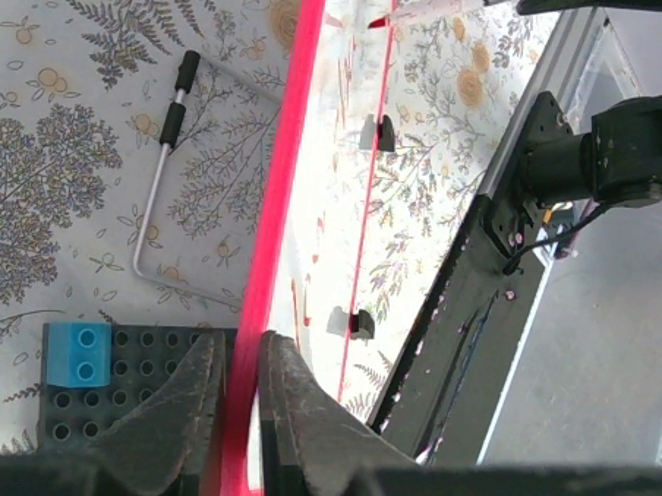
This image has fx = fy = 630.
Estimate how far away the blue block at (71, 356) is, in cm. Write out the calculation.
Actual size ≈ 3.4 cm
Opposite edges: (44, 356), (110, 356)
Size in pixels = 110 − 44 = 66 px
Depth = focal length × actual size ÷ size in pixels = 630 × 3.4 ÷ 66 = 32.5 cm
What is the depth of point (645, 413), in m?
0.777
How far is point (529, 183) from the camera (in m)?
0.616
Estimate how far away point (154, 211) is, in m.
0.378
